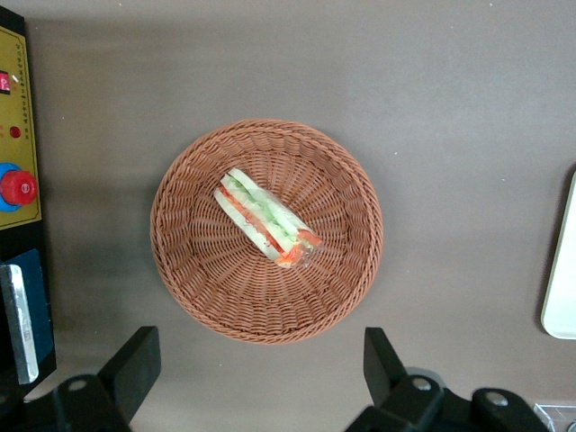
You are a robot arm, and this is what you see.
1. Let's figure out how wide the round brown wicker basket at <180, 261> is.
Approx. 0.290 metres.
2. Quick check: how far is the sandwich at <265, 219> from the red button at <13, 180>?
Approx. 0.293 metres.
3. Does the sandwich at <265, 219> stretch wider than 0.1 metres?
No.
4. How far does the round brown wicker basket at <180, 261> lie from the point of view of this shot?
Approx. 0.469 metres.
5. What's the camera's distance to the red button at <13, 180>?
Approx. 0.397 metres.
